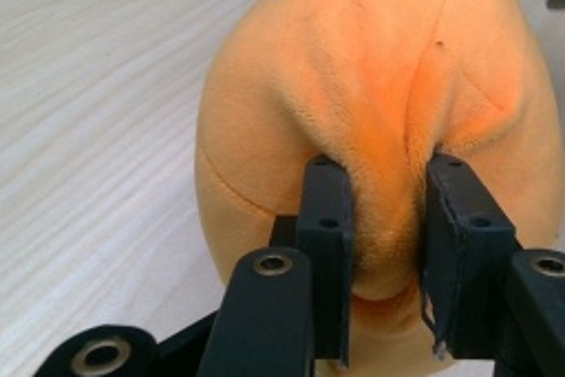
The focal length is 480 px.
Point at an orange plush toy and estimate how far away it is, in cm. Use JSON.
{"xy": [378, 69], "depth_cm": 9.6}
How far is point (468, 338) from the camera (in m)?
0.08
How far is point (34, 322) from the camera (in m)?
0.18
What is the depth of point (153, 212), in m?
0.21
